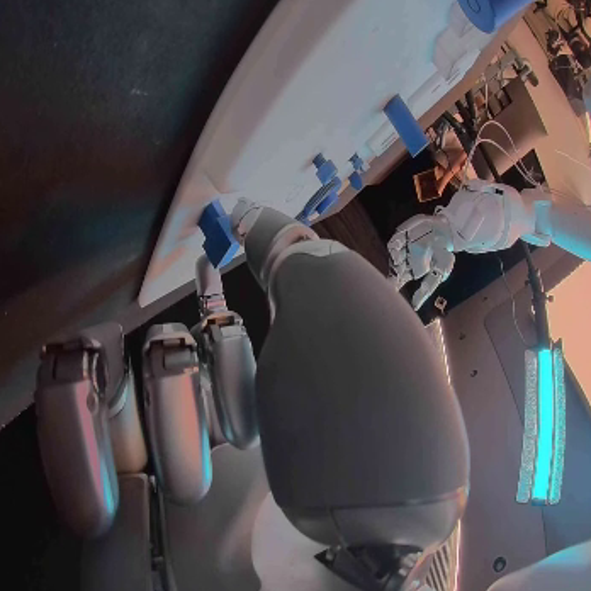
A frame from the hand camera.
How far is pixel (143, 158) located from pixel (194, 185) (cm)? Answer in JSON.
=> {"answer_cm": 2.8}
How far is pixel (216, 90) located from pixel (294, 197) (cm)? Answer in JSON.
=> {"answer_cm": 16.5}
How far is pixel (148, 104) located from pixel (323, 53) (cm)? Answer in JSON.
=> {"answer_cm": 5.9}
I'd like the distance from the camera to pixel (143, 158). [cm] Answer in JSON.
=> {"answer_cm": 6.9}
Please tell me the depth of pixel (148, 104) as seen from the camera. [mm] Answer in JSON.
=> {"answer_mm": 54}
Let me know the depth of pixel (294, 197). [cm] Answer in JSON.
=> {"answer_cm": 23.2}
